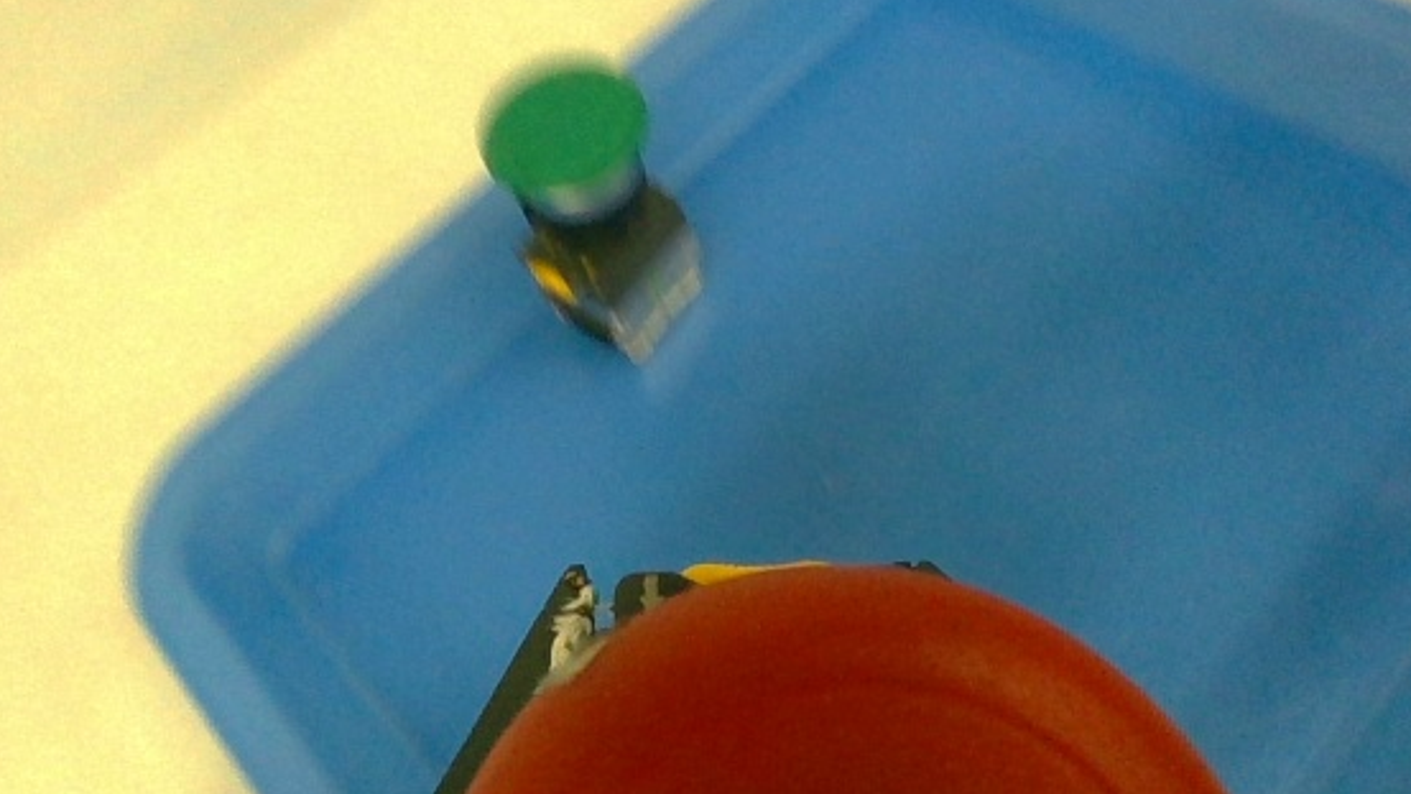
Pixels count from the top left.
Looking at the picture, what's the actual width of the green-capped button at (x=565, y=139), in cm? About 3.4 cm.
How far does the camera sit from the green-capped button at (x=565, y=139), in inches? About 8.7 in.
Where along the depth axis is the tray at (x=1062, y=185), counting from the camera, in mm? About 281 mm.
